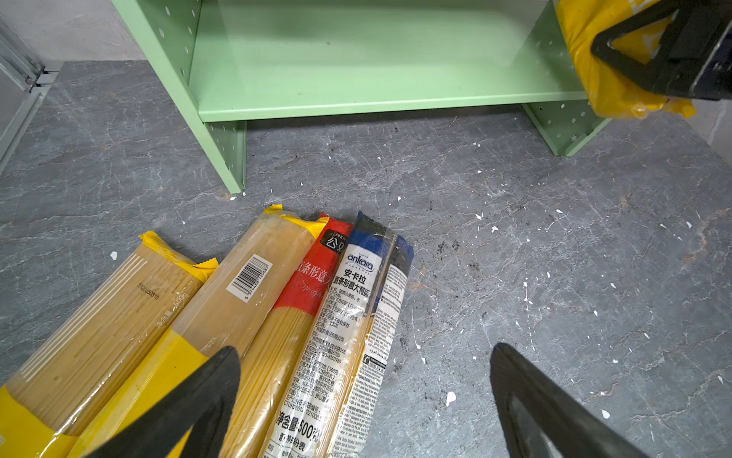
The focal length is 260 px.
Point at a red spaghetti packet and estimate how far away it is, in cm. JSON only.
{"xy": [306, 288], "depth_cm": 25.4}
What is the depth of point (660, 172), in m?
0.430
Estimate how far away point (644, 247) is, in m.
0.356
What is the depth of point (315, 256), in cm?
27.2
